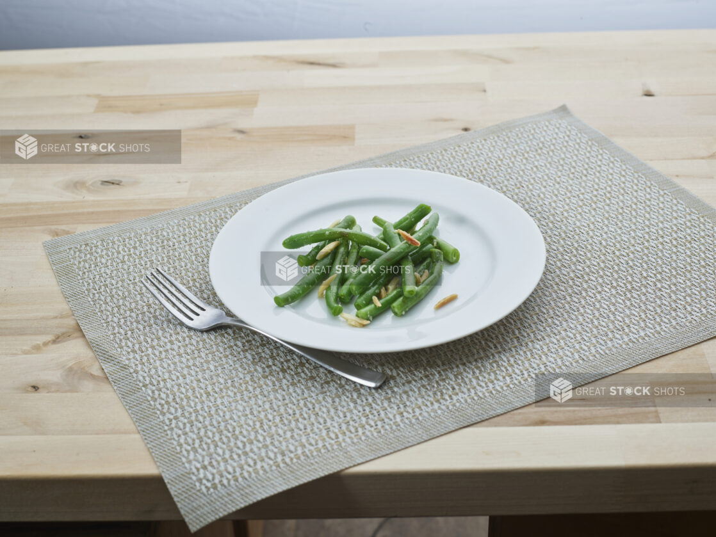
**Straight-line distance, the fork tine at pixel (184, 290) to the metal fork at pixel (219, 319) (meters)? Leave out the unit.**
0.045

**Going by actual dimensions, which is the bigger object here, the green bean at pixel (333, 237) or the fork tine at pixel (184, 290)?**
green bean

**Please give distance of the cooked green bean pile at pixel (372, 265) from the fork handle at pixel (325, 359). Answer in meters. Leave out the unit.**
0.085

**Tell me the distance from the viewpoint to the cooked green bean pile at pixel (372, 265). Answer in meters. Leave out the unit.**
0.757

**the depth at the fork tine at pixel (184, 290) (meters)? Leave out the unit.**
0.779

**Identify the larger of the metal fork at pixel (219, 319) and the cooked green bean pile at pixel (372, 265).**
metal fork

